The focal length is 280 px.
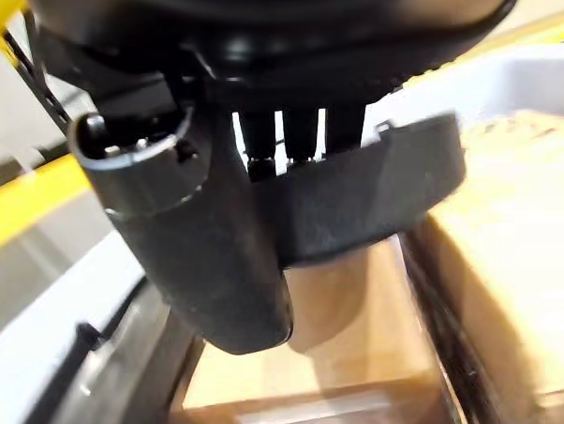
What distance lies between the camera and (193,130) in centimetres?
5.3

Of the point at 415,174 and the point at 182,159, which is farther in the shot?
the point at 415,174

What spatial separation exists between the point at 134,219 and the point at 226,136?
0.025 meters

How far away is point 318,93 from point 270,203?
0.026 metres

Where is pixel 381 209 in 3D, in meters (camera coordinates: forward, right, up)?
(0.073, 0.025, 0.001)

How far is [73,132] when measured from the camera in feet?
0.183

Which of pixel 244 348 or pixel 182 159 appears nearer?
pixel 182 159

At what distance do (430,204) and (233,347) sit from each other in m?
0.068

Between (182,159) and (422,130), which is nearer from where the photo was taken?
(182,159)

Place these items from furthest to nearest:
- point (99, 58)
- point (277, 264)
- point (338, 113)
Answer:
1. point (338, 113)
2. point (277, 264)
3. point (99, 58)

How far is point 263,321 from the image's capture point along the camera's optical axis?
74 mm

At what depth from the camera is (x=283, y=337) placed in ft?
0.279

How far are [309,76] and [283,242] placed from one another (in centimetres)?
3.7

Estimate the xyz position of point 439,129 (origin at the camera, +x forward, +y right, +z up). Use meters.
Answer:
(0.077, 0.042, 0.022)

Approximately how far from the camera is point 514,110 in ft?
1.023

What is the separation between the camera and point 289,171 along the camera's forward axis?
67mm

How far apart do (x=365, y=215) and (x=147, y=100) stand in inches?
2.16

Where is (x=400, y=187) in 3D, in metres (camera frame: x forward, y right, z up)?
(0.074, 0.030, 0.006)

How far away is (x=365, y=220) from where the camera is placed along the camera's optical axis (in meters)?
0.073

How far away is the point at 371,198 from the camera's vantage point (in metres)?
0.072

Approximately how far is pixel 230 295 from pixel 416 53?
6.2 cm

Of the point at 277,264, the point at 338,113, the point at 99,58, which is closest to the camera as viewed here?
the point at 99,58

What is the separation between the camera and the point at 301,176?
0.223ft
